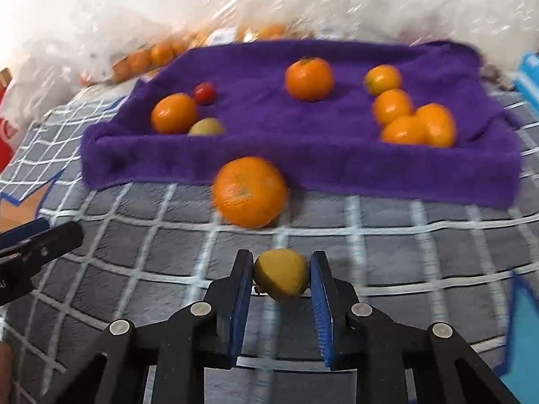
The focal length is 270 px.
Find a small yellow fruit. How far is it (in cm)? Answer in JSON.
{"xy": [282, 274], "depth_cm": 10.9}
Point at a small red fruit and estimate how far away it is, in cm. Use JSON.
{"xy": [204, 93], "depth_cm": 24.8}
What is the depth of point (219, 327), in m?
0.071
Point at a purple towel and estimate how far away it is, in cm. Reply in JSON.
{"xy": [320, 164], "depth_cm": 15.6}
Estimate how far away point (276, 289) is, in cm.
10.8
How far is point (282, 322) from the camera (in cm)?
11.7
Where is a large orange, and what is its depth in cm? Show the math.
Position in the image: (250, 192)
Opposite edges: (219, 215), (279, 171)
Apparent size = √((279 - 219)² + (215 - 171)²) = 74 px
Actual size ≈ 4.1 cm
Depth = focal length × actual size / apparent size = 270 × 4.1 / 74 = 15.0 cm
